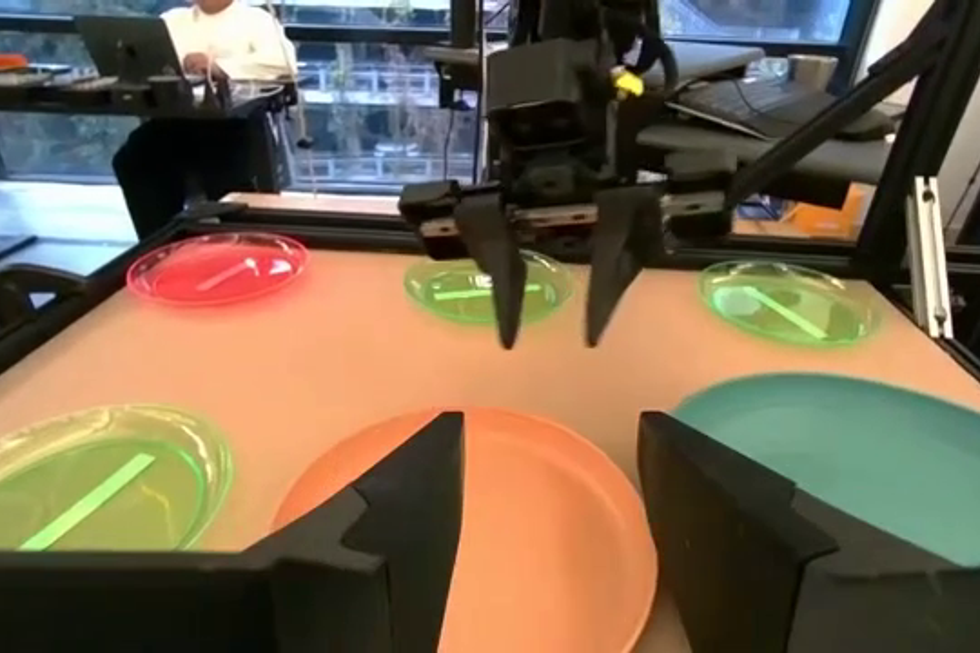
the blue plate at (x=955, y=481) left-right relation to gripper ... right
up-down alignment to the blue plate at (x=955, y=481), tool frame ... 14 centimeters down
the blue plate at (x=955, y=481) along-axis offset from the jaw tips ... 19 centimeters
